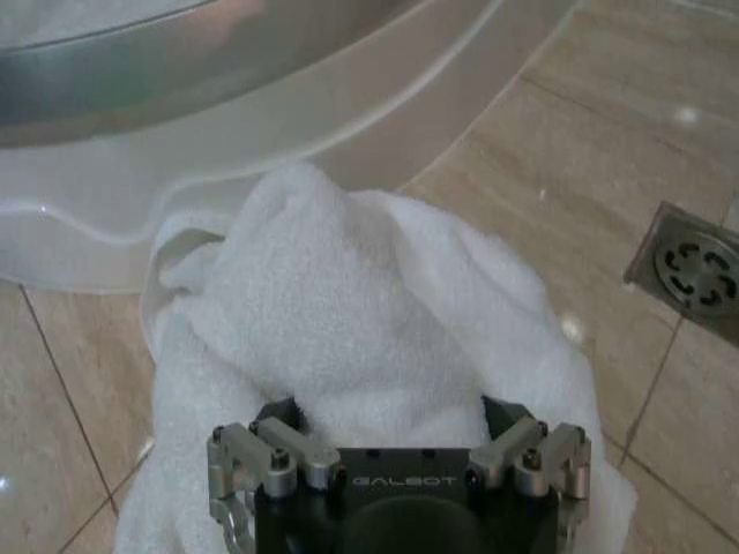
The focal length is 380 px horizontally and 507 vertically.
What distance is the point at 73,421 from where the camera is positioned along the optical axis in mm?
345

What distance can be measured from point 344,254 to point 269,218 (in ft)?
0.175

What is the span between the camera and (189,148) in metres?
0.323

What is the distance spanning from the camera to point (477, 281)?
0.674ft

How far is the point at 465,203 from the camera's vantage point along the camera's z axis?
40.6cm

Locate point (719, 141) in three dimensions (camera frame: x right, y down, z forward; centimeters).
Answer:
(38.7, -12.0, 41.5)

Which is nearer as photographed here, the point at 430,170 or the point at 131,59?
the point at 131,59

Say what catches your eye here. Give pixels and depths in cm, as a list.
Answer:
- raised hump (348, 312): 17.7 cm
- square metal floor drain (693, 266): 34.9 cm

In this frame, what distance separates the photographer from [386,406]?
0.176m

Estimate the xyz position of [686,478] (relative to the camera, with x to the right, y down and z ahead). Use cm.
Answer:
(22.6, 10.5, 26.8)

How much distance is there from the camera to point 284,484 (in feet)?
0.394

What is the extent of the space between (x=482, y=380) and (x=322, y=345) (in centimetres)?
8.2

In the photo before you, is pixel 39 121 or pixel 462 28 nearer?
pixel 39 121

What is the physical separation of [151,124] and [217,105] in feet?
0.182

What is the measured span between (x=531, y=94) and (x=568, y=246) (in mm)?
189

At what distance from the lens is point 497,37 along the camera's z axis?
1.429 feet

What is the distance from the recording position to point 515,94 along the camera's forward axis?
48.0cm

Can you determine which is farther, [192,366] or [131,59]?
[131,59]
